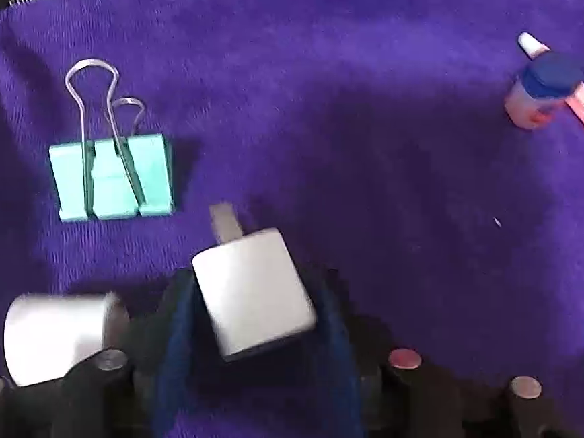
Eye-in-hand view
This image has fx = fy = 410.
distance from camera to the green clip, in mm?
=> 132
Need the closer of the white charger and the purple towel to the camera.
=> white charger
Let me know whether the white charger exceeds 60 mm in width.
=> no
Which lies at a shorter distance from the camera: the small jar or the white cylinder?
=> white cylinder
